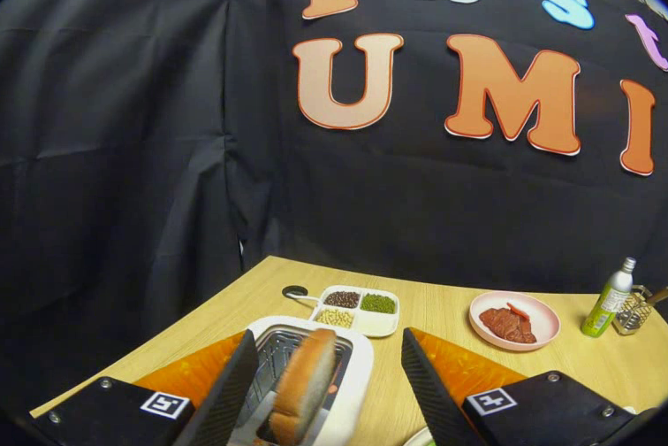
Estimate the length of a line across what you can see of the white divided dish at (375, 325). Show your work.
Real size ≈ 16.1 cm
Edges: (316, 305), (399, 317)
Apparent size = √((399 − 316)² + (317 − 305)²) = 84 px
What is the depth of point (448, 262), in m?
0.76
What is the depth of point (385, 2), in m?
0.60
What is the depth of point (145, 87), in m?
0.61
